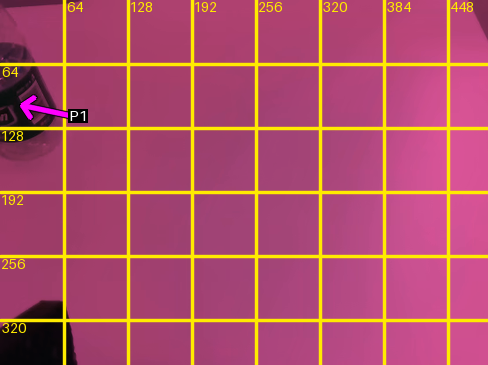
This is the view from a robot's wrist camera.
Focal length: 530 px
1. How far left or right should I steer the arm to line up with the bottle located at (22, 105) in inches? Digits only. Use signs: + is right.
-7.4
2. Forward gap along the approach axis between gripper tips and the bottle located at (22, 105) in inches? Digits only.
11.3
